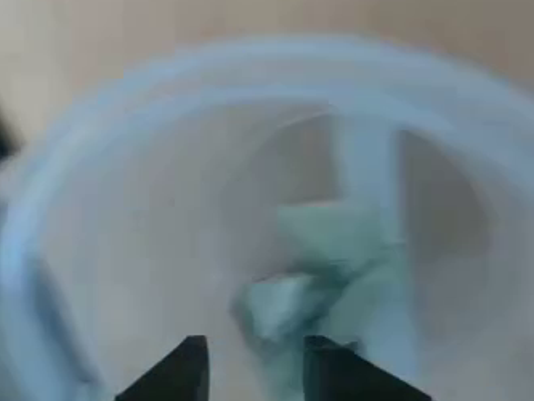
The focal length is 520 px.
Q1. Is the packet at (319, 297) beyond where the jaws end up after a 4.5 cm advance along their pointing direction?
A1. No

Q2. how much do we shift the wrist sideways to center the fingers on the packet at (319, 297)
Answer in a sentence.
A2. I'd say 1.9 cm to the right.

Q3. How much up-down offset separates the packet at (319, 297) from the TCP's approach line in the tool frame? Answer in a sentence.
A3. Nudge it 0.2 cm up.

